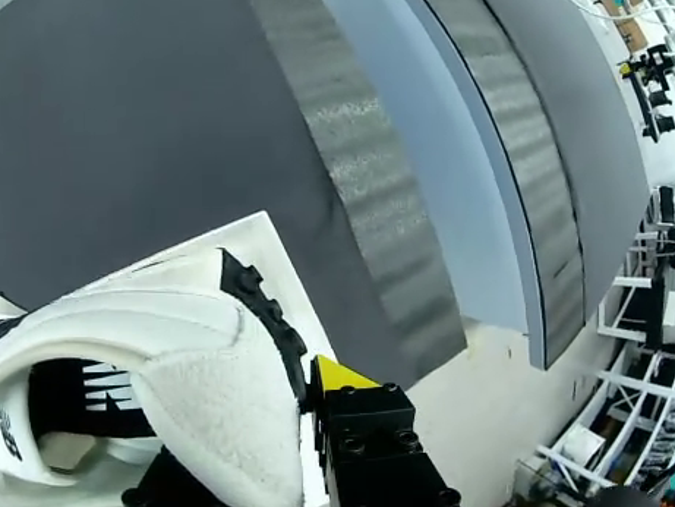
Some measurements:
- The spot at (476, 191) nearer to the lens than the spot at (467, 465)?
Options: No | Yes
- Yes
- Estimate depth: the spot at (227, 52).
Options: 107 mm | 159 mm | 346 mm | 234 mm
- 346 mm
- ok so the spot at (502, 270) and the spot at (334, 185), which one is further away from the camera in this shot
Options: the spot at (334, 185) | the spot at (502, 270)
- the spot at (502, 270)
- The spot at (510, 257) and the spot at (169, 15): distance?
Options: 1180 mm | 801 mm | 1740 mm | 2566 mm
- 801 mm
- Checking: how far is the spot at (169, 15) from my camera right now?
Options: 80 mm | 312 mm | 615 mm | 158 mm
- 312 mm
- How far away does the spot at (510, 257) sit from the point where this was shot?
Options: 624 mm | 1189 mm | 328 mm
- 624 mm
